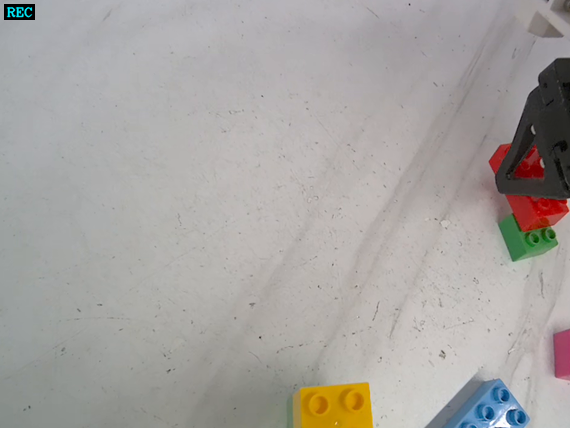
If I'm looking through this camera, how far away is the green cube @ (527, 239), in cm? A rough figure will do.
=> 28
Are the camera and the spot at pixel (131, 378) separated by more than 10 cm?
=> Yes.
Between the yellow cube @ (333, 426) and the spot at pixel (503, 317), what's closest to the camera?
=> yellow cube @ (333, 426)
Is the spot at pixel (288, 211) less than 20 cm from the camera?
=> No.
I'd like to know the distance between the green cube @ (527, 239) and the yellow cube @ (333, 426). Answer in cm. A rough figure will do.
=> 21
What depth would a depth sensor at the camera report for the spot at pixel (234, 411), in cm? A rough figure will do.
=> 23
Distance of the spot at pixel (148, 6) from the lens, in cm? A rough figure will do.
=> 35
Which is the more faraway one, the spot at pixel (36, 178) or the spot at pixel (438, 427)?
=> spot at pixel (36, 178)
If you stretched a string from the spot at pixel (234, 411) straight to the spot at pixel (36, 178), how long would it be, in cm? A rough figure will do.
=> 18
